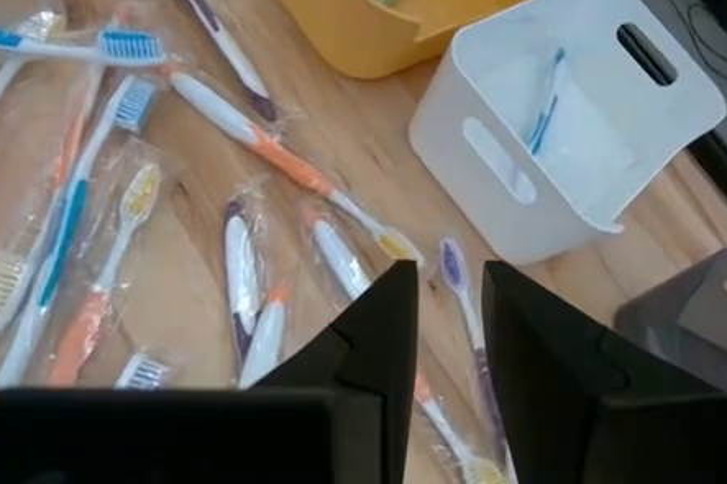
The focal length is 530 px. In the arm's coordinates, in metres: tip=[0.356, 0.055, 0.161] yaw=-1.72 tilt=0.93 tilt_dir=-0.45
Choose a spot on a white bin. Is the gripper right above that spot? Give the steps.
White bin: pixel (544, 202)
Spot straight below the gripper: (288, 398)
Error right in the picture ≈ 0.112 m
Error up in the picture ≈ 0.094 m
Picture right, in the arm's axes = (cos(yaw), sin(yaw)) = (cos(-1.72), sin(-1.72)) = (-0.149, -0.989)
Picture up, in the arm's axes = (-sin(yaw), cos(yaw)) = (0.989, -0.149)
Move = error right × picture right + error up × picture up = 0.112 × (-0.149, -0.989) + 0.094 × (0.989, -0.149) = (0.076, -0.125) m
New position = tip + move = (0.356, 0.055) + (0.076, -0.125) = (0.432, -0.070) m
Length of the move = √(0.076² + (-0.125)²) = 0.146 m
Lined up (within 0.02 m)? 0.146 ≥ 0.02, so no
